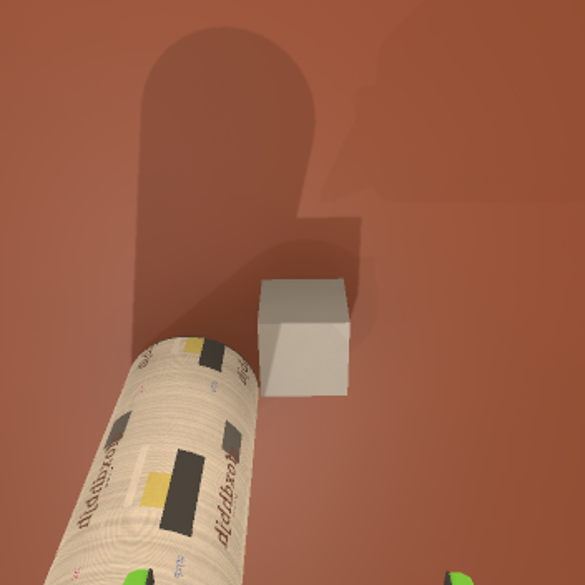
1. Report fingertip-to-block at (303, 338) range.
89 mm
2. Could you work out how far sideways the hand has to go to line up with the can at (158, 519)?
left: 37 mm
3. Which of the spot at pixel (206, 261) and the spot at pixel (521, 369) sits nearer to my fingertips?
the spot at pixel (206, 261)
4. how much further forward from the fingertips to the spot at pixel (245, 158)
119 mm
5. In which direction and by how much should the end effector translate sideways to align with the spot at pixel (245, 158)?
left: 19 mm
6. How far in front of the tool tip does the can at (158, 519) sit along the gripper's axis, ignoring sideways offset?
29 mm
